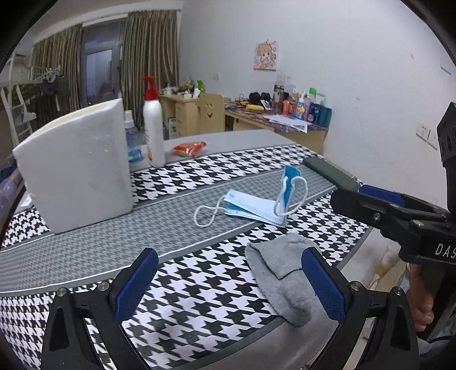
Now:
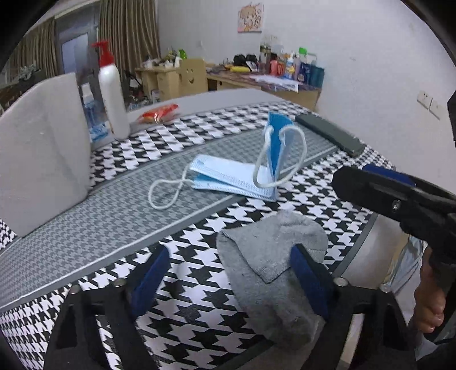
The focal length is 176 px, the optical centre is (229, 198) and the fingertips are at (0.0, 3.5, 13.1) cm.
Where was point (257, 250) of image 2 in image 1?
[273, 256]
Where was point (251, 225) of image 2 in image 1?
[268, 241]
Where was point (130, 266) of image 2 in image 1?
[178, 265]
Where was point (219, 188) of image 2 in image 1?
[245, 215]
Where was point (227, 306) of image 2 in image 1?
[251, 294]
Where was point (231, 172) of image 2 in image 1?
[254, 205]
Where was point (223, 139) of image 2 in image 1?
[245, 177]
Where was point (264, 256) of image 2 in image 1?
[277, 260]
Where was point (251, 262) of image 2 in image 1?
[269, 264]
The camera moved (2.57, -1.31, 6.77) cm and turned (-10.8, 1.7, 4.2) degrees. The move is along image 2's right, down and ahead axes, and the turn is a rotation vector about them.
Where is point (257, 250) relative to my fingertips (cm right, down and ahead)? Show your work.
In image 1: (273, 256)
Lens distortion: too large to triangulate
Depth ≈ 12.9 cm
Right of the camera ≈ 2.2 cm
Down from the camera ≈ 4.0 cm
Offset = (right, down, depth) - fingertips = (2.2, 4.0, 12.9) - (0.0, 3.5, 13.1) = (2.2, 0.5, -0.2) cm
Between the fingers? maybe
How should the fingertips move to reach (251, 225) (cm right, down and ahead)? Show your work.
In image 1: (268, 241)
Lens distortion: too large to triangulate
Depth ≈ 15.0 cm
Right of the camera = (x - centre x) * depth / focal length = (251 - 229) * 15.0 / 176 = 1.9 cm
Down from the camera = (y - centre y) * depth / focal length = (225 - 198) * 15.0 / 176 = 2.3 cm
Offset = (right, down, depth) - fingertips = (1.9, 2.3, 15.0) - (0.0, 3.5, 13.1) = (1.9, -1.2, 1.9) cm
Between the fingers? no
